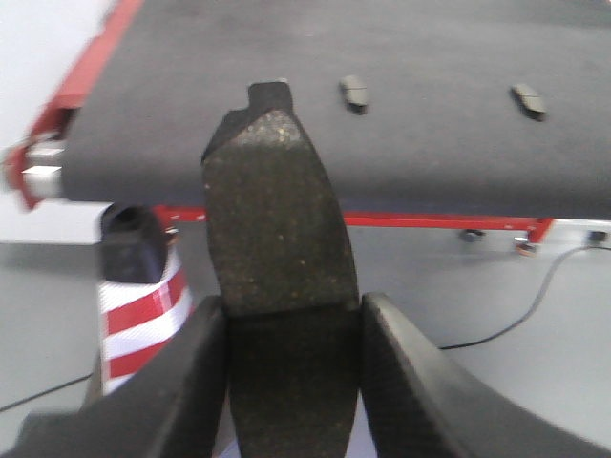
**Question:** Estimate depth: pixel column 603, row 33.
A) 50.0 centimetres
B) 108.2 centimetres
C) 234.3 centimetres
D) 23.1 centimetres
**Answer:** B

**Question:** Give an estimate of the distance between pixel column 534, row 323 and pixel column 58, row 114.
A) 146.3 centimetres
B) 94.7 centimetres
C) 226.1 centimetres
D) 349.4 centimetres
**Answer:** A

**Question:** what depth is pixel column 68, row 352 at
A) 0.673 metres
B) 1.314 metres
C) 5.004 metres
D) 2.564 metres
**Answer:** B

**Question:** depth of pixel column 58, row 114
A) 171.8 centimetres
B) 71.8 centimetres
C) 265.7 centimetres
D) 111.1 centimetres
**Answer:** B

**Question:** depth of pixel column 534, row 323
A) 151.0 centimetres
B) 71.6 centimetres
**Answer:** A

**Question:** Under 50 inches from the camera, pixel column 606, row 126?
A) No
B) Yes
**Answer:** B

